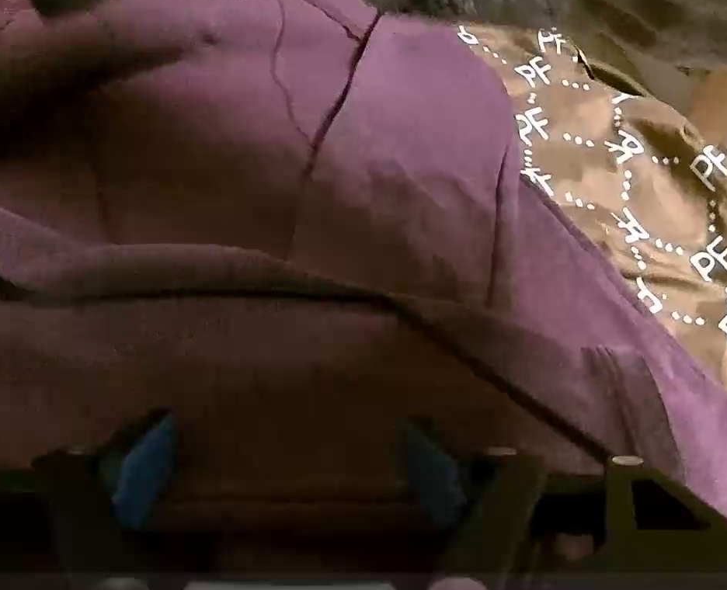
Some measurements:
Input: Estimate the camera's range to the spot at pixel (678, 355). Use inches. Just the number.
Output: 11.2
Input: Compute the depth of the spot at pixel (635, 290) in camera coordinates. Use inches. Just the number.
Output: 12.5
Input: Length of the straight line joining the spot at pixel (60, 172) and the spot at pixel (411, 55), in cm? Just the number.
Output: 25.1
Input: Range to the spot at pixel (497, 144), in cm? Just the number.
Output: 34.5
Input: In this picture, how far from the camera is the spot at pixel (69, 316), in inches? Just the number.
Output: 5.7
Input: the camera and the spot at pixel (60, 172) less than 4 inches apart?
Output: no
